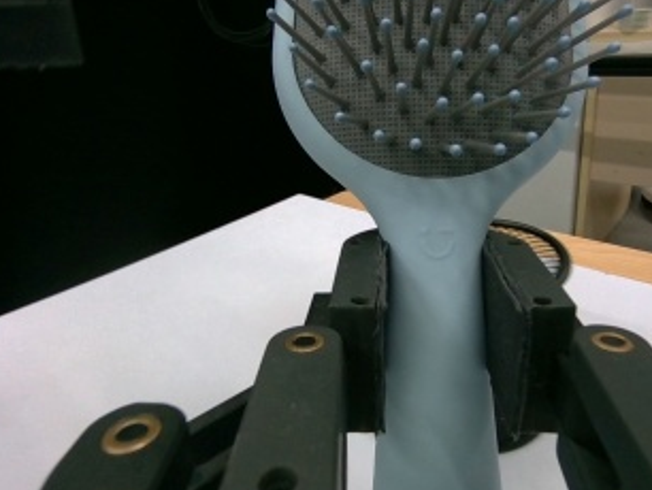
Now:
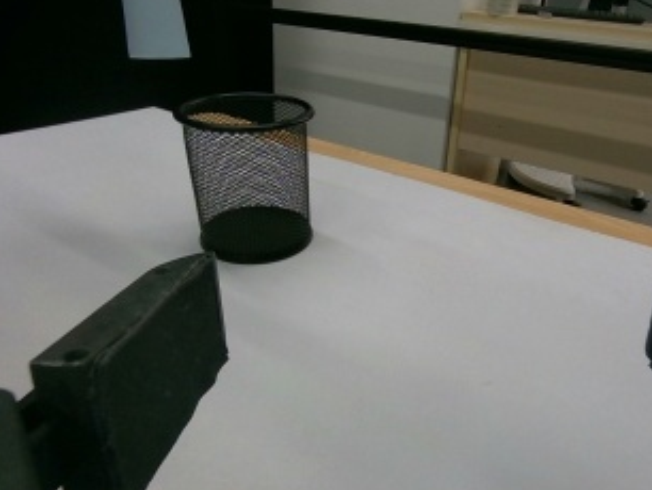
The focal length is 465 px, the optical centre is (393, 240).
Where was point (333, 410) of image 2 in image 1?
out of view
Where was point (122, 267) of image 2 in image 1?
hidden
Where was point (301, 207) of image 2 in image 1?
hidden
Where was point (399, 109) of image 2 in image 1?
hidden
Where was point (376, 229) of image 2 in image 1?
hidden
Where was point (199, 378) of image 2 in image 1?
on the gripper
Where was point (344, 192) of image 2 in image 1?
hidden
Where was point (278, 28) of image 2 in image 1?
hidden
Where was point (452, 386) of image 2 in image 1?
out of view
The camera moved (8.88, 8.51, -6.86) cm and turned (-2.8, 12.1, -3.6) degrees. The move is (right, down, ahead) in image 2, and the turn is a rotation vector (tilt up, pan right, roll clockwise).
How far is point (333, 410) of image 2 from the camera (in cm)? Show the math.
Match in image 1: out of view, so can't triangulate
Estimated depth ≈ 21.7 cm
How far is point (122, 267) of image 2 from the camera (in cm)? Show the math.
Match in image 1: hidden, so can't triangulate
Estimated depth ≈ 30.9 cm
